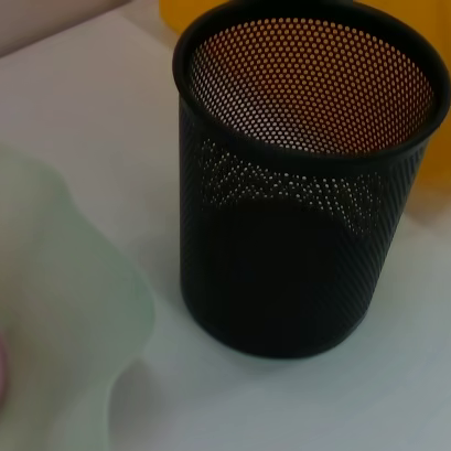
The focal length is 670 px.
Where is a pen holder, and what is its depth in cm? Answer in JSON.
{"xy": [314, 104], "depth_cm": 25.4}
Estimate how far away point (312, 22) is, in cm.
23.3
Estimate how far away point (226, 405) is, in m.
0.245
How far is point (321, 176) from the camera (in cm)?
18.4
